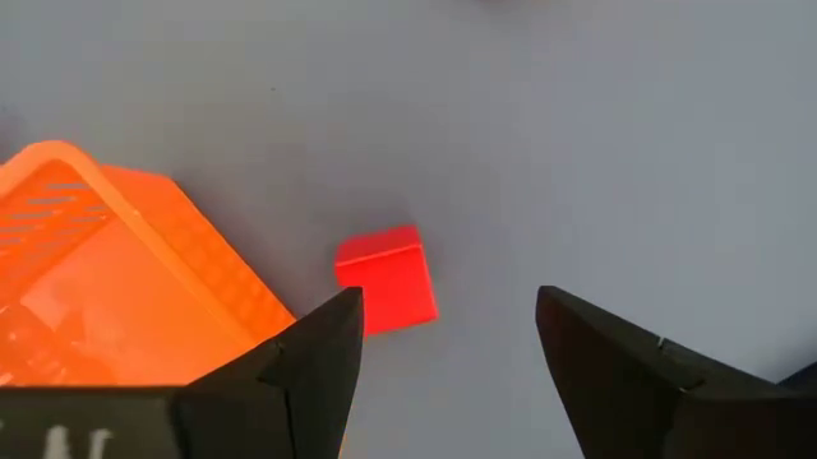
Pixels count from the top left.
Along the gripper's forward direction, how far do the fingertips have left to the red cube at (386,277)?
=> 2.9 cm.
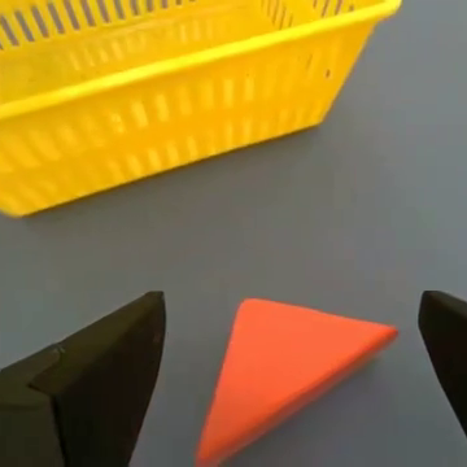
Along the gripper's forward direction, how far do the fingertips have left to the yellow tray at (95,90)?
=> 1.7 cm.
